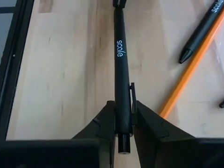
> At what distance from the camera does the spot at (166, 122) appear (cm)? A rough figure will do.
Depth: 7 cm.
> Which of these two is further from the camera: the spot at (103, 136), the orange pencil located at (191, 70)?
The orange pencil located at (191, 70) is more distant.
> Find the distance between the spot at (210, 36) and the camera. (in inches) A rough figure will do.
I'd say 5 in.
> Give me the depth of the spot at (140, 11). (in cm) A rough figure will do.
16 cm from the camera.
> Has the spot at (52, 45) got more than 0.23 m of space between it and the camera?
No.
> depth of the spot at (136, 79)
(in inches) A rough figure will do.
About 5 in.
